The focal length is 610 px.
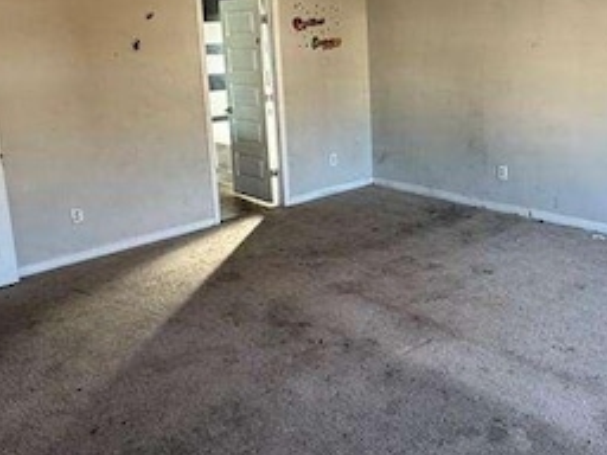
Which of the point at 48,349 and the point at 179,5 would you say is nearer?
the point at 48,349

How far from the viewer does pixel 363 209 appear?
547 centimetres

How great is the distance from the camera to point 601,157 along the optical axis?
4.30 metres

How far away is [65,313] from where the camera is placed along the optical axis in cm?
379

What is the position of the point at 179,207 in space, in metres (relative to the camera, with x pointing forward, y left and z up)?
(5.07, 0.98, 0.21)

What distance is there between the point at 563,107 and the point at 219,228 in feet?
9.67

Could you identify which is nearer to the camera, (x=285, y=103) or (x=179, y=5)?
(x=179, y=5)

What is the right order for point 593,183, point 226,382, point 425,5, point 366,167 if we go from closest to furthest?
point 226,382
point 593,183
point 425,5
point 366,167

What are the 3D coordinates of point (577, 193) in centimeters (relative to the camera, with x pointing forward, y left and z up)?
(453, -214, 29)

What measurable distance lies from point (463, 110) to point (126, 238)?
300cm

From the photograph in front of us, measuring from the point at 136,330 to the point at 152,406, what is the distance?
0.79 m

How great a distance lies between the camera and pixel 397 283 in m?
3.87

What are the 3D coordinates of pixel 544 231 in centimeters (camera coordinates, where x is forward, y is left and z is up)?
(458, -189, 0)

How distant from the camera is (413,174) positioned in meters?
5.87

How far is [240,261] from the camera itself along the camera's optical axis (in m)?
4.43

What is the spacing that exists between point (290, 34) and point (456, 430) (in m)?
3.90

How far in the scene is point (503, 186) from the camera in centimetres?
505

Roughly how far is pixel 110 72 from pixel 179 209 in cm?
123

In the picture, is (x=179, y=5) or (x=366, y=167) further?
(x=366, y=167)

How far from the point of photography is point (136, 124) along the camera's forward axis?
467cm

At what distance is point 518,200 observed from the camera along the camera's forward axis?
497 centimetres

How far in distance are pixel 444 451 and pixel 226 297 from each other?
72.3 inches

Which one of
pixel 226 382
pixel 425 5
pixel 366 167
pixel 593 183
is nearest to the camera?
pixel 226 382
